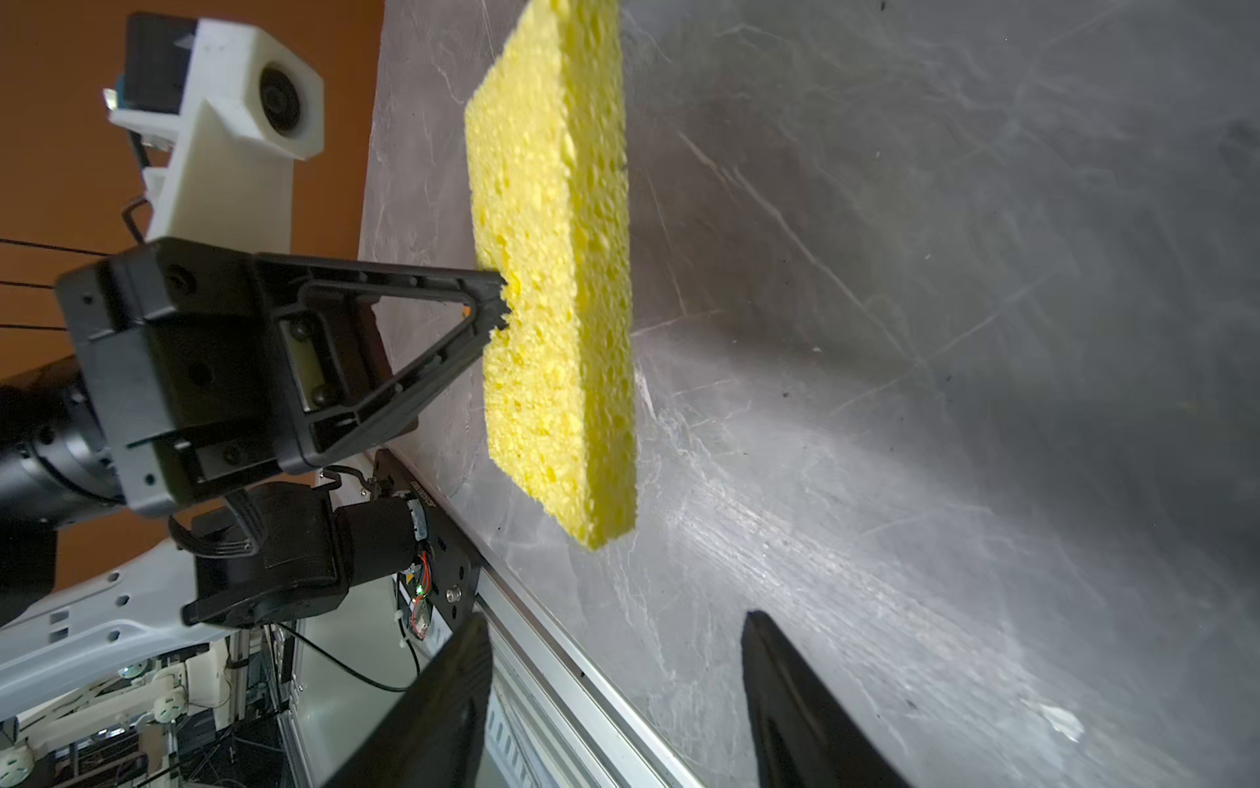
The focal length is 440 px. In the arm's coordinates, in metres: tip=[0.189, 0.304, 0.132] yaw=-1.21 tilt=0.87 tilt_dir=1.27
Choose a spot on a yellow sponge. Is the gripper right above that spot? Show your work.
Yellow sponge: pixel (545, 119)
Spot straight below the gripper: (808, 517)
Gap right in the picture ≈ -0.012 m
Gap up in the picture ≈ 0.105 m
Picture right, in the arm's axes = (cos(yaw), sin(yaw)) = (cos(-1.21), sin(-1.21)) = (0.353, -0.936)
Picture up, in the arm's axes = (-sin(yaw), cos(yaw)) = (0.936, 0.353)
Move = gap right × picture right + gap up × picture up = -0.012 × (0.353, -0.936) + 0.105 × (0.936, 0.353) = (0.094, 0.048) m
Goal = tip + move = (0.189, 0.304) + (0.094, 0.048) = (0.283, 0.352) m
Distance to move = √(0.094² + 0.048²) = 0.106 m
Lined up (within 0.02 m)? 0.106 ≥ 0.02, so no
